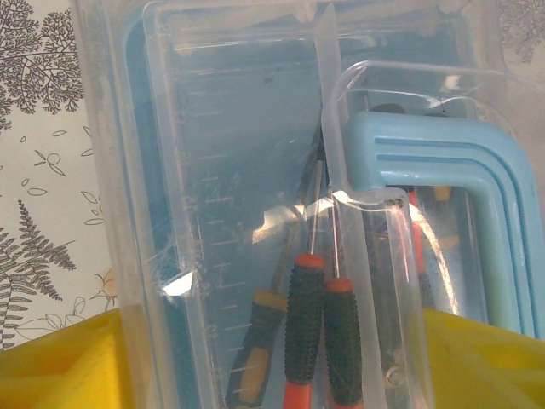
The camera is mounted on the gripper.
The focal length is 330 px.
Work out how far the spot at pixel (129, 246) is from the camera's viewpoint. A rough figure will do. approximately 20 centimetres
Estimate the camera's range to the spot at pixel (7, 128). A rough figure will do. approximately 19 centimetres
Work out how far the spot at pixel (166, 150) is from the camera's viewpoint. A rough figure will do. approximately 20 centimetres
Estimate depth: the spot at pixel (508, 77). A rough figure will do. approximately 23 centimetres
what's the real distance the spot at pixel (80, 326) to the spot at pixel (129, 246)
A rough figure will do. approximately 12 centimetres
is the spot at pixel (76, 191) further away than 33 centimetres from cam no
